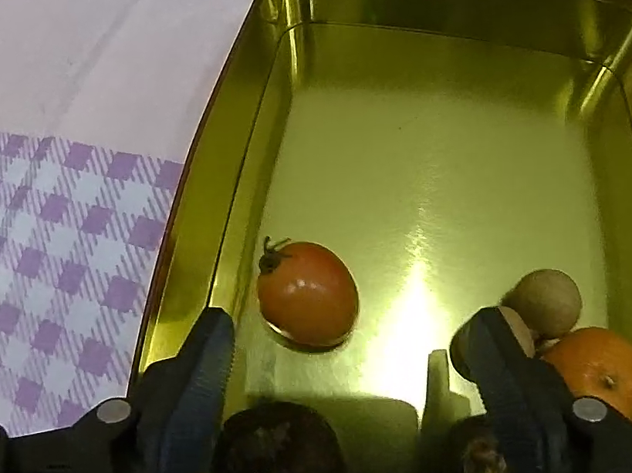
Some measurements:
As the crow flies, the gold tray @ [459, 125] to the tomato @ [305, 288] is 10 cm.
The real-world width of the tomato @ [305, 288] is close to 3 cm.
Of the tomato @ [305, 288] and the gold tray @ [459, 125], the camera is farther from the gold tray.
